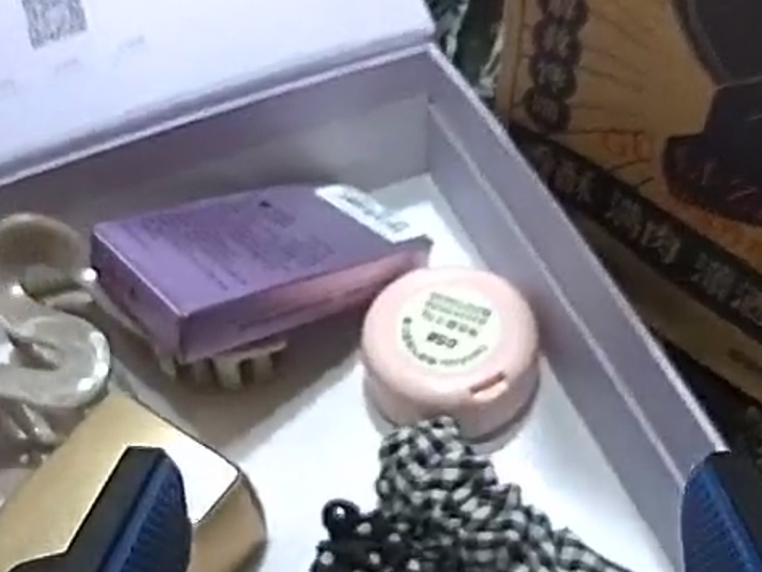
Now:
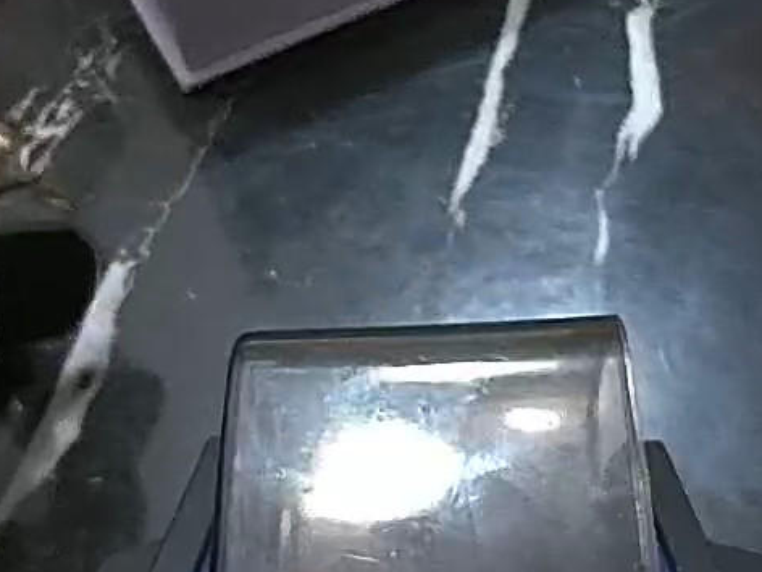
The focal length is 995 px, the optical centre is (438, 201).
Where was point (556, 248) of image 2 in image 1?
out of view
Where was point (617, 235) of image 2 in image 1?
out of view
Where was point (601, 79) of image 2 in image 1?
out of view
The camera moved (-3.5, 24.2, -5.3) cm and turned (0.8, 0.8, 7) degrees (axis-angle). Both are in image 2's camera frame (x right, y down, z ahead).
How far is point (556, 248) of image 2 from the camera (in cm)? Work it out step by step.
In image 1: out of view, so can't triangulate
Depth by eye ≈ 16.5 cm
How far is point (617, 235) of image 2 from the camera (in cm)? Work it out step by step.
In image 1: out of view, so can't triangulate
Depth by eye ≈ 16.7 cm
